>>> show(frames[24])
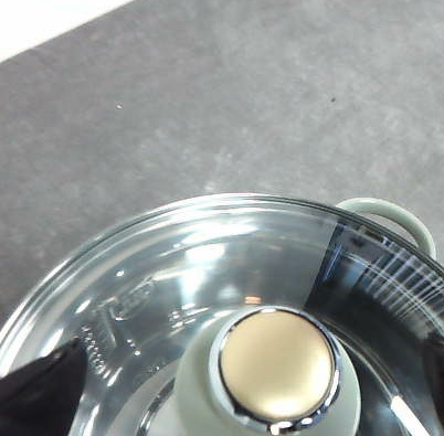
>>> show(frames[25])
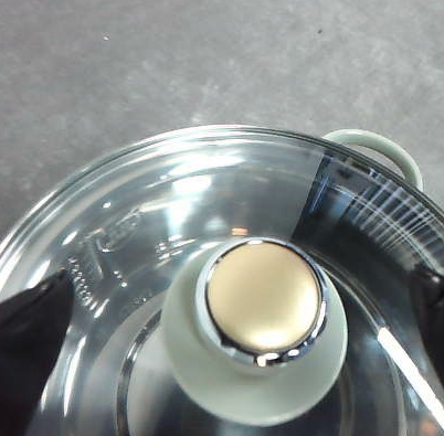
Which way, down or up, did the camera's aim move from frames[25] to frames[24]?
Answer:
Up.
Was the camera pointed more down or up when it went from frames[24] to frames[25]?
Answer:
Down.
